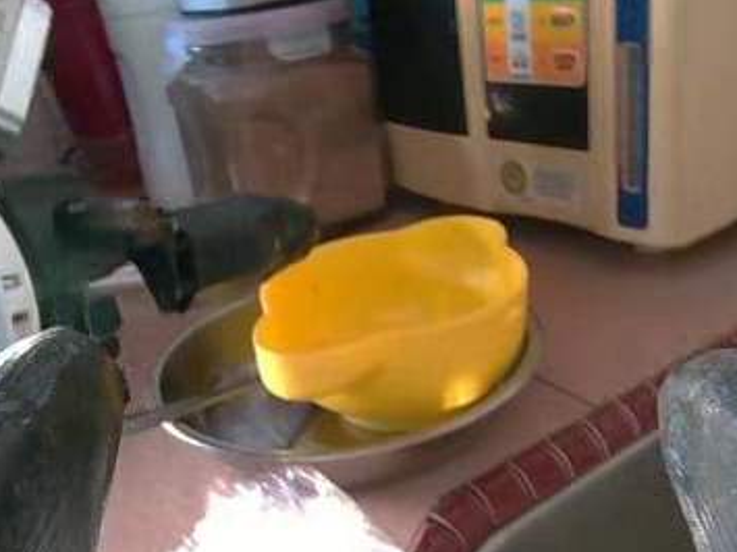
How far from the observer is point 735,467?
0.080m

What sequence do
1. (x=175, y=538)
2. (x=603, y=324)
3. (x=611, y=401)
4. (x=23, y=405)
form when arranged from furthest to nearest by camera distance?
1. (x=603, y=324)
2. (x=611, y=401)
3. (x=175, y=538)
4. (x=23, y=405)

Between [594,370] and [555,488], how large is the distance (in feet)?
0.238

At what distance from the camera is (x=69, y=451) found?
0.079 metres

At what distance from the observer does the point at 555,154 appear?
1.450 feet

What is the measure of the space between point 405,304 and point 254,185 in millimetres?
175

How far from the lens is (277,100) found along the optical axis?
50.5cm

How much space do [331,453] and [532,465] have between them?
0.087 m

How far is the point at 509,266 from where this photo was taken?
0.345m

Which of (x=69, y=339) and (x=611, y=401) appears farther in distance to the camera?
(x=611, y=401)

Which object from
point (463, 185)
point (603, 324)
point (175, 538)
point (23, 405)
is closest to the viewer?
point (23, 405)

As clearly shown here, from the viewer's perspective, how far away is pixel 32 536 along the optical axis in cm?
6.8

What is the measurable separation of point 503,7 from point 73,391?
0.397 meters

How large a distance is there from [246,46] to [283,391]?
0.280 metres

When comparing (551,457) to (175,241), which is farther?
(551,457)

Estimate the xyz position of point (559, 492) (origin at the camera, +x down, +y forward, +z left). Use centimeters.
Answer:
(8.2, 30.9, -7.2)

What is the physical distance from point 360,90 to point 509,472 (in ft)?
0.977

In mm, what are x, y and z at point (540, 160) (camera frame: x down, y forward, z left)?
(-60, 451, -91)

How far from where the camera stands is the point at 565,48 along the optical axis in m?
0.416

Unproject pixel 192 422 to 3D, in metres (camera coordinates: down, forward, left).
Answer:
(0.062, 0.342, 0.075)

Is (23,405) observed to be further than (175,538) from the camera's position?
No

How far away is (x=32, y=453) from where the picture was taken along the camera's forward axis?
7.2cm

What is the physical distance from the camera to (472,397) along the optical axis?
314mm
